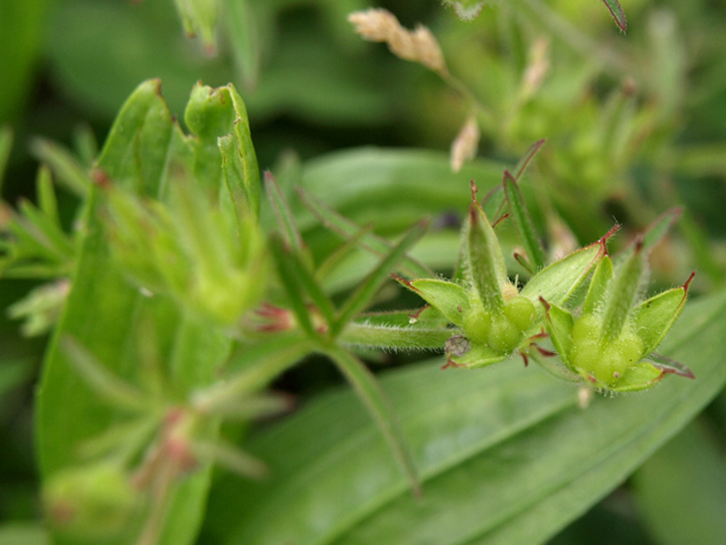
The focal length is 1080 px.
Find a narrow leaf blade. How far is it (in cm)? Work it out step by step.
Position in the image: (378, 276)
Edge pixels: (333, 331), (425, 222)
Apparent span = sqrt((425 - 333)**2 + (331 - 222)**2) = 143 px
Actual span ~ 1.1 cm
Depth = focal length * actual span / apparent span = 1080 * 1.1 / 143 = 8.3 cm
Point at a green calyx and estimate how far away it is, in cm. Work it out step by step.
Position in the image: (618, 329)
Edge pixels: (588, 381), (641, 248)
Apparent span = sqrt((641 - 588)**2 + (381 - 248)**2) = 143 px
Actual span ~ 1.0 cm
Depth = focal length * actual span / apparent span = 1080 * 1.0 / 143 = 7.6 cm
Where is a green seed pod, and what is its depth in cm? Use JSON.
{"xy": [90, 501], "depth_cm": 6.9}
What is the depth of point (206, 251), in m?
0.069
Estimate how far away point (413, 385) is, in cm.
11.6
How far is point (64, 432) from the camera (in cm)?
10.9
